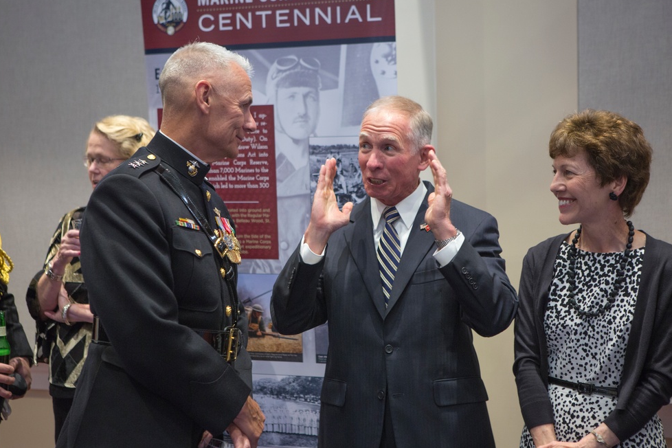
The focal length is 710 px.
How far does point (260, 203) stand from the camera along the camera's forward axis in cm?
370

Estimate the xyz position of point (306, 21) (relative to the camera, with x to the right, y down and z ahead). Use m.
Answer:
(-0.15, -1.01, 3.53)

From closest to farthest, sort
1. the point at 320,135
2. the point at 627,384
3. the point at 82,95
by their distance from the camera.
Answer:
1. the point at 627,384
2. the point at 320,135
3. the point at 82,95

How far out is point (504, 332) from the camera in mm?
3681

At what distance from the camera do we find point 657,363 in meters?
2.35

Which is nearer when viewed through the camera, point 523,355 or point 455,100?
point 523,355

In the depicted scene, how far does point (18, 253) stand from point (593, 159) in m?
3.49

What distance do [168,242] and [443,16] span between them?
2.22m

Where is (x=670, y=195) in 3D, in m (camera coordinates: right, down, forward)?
(1.60, -0.14, 3.38)

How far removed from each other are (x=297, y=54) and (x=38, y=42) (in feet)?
5.74

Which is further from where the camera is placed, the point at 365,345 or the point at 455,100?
the point at 455,100

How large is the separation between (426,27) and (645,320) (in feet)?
5.72

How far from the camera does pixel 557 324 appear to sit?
2503 millimetres

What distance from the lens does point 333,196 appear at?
2.53 meters

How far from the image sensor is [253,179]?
146 inches

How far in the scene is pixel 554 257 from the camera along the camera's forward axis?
2614 millimetres

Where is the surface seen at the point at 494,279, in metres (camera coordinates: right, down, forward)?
(0.53, 0.19, 2.38)

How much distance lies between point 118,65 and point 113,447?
2759 millimetres

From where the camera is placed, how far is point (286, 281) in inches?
96.4

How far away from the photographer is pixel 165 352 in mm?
1906

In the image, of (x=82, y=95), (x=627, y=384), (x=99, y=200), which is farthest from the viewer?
(x=82, y=95)

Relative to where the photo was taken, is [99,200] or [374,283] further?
[374,283]

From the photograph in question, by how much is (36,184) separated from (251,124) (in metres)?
2.62
